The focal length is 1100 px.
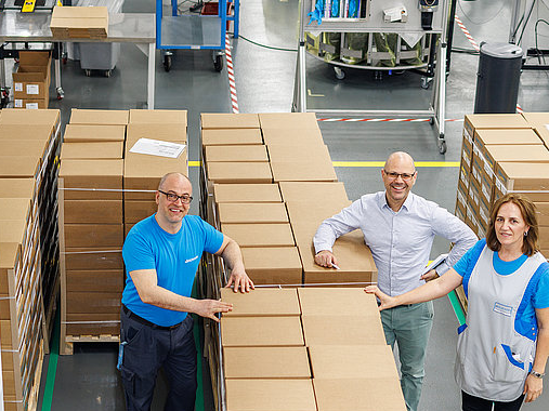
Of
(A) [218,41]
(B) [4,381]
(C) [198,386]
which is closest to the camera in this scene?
(B) [4,381]

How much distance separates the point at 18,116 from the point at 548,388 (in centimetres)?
437

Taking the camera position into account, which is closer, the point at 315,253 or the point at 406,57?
the point at 315,253

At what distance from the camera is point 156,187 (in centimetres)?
729

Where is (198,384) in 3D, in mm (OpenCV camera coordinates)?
(-523, 1234, 7559)

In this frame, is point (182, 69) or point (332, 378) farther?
point (182, 69)

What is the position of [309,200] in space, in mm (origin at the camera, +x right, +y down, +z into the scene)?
(226, -32, 7256)

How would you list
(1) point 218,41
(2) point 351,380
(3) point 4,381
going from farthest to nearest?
(1) point 218,41 > (3) point 4,381 > (2) point 351,380

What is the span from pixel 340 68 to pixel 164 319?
779cm

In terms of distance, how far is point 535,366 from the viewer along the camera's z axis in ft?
18.6

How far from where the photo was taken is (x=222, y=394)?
556cm

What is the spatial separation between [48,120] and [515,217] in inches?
166

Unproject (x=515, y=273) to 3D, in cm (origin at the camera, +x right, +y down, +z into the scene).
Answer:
(120, 34, 551)

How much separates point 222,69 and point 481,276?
26.8 feet

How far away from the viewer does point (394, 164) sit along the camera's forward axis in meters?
6.14

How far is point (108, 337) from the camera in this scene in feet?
25.0

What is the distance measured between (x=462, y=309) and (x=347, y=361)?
3.17 metres

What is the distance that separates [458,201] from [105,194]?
10.6 feet

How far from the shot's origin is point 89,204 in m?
7.28

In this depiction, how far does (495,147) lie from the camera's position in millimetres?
8125

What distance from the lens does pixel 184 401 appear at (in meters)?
6.41

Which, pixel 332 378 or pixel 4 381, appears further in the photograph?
pixel 4 381

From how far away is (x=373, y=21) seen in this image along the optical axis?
11.7 metres
